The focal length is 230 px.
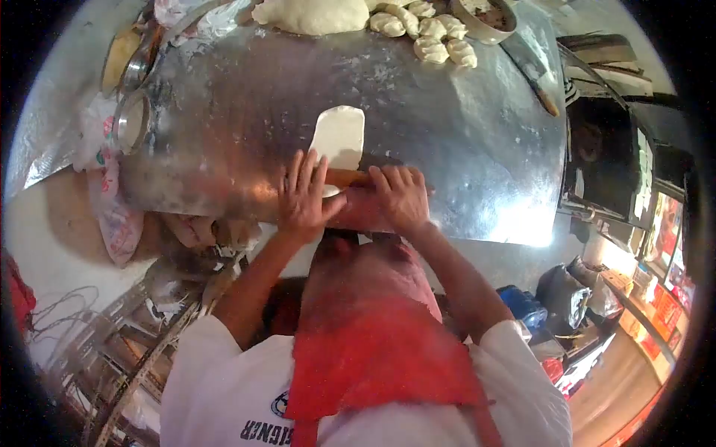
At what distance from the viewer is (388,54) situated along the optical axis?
0.377 metres

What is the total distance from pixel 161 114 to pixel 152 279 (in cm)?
72.3

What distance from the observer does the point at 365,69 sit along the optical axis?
1.276 feet

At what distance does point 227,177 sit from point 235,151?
61 millimetres

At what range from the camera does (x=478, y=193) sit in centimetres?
46.2

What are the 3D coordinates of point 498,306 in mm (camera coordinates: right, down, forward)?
(262, 141, 330)

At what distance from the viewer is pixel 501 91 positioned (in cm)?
37.9

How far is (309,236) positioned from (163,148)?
486mm

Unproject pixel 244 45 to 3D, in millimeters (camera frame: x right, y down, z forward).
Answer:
(-251, -422, 360)

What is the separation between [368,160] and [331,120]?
0.110 meters

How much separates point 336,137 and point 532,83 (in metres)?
0.529

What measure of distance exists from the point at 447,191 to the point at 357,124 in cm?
23.7

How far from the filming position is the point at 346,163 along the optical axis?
44.2 cm

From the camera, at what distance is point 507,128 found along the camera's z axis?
1.337ft

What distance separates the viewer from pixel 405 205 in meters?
0.396

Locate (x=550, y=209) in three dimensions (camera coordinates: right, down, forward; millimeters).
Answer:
(549, -49, 457)

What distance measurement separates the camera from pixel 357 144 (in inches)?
16.97

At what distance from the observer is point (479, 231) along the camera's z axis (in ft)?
1.607
